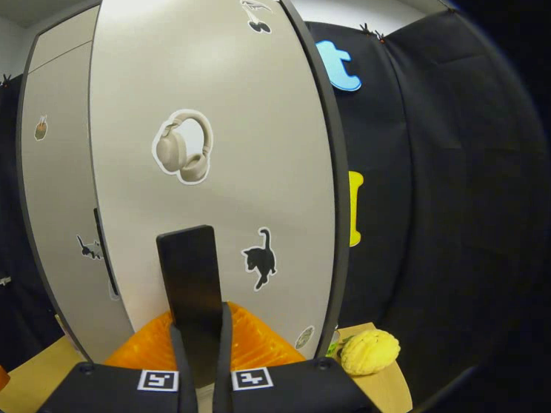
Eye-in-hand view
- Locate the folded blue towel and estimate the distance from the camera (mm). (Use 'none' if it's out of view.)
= none
